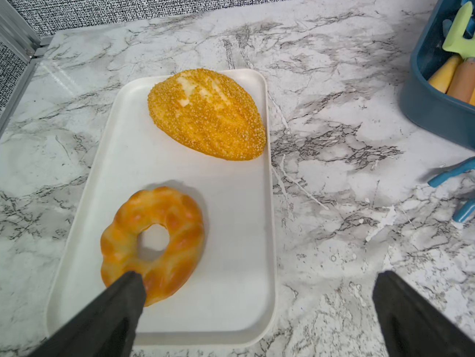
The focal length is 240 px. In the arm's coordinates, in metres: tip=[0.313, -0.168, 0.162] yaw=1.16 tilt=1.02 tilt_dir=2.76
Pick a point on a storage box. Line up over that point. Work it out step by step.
Storage box: pixel (457, 126)
Where the gripper would land: (263, 294)
Offset right in the image ≈ 0.211 m
Offset up in the image ≈ 0.142 m
Image right, in the arm's axes = (cos(yaw), sin(yaw)) = (cos(1.16), sin(1.16)) = (0.399, 0.917)
Image up, in the arm's axes = (-sin(yaw), cos(yaw)) = (-0.917, 0.399)
Move = offset right × image right + offset up × image up = 0.211 × (0.399, 0.917) + 0.142 × (-0.917, 0.399) = (-0.046, 0.250) m
Goal = tip + move = (0.313, -0.168) + (-0.046, 0.250) = (0.267, 0.082) m
Length of the move = √((-0.046)² + 0.250²) = 0.254 m
Lined up already (within 0.02 m)? 0.254 ≥ 0.02, so no
